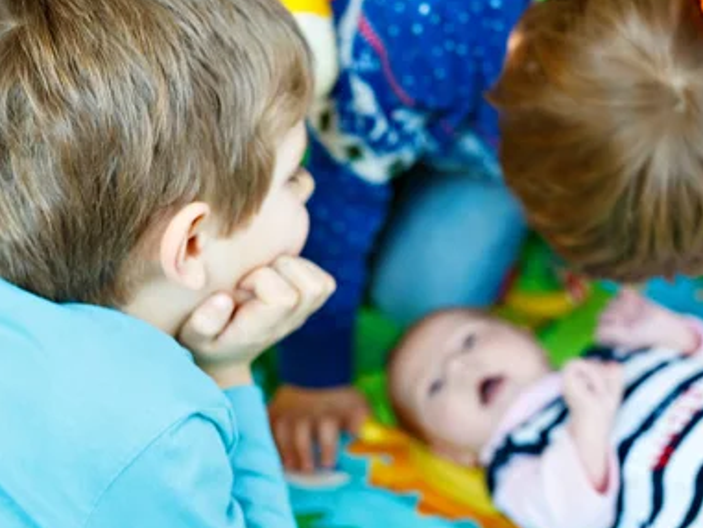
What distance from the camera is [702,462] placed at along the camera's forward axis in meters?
0.87

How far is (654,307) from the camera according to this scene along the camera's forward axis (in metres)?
1.05

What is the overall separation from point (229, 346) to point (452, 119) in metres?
0.34

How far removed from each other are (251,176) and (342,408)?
16.3 inches

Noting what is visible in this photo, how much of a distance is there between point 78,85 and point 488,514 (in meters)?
0.51

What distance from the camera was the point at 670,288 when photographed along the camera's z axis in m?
1.22

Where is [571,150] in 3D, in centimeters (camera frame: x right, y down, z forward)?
(14, -7, 80)

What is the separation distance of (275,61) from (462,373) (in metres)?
0.41

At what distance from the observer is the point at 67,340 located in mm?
631

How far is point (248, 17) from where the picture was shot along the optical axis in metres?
0.68

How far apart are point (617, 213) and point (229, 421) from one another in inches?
12.2

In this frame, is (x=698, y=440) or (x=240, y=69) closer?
(x=240, y=69)

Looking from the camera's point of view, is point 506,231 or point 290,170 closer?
point 290,170

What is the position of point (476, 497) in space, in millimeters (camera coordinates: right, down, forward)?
(101, 188, 989)

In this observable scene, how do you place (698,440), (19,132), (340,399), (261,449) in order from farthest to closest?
(340,399), (698,440), (261,449), (19,132)

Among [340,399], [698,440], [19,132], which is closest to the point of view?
[19,132]

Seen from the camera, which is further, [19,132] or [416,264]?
[416,264]

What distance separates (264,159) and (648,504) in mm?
394

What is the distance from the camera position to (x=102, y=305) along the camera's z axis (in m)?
0.69

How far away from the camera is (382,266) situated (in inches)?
48.6

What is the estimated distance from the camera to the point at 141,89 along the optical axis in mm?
632

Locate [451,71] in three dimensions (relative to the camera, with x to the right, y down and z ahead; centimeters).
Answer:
(8, -15, 94)

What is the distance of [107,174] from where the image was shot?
637 mm
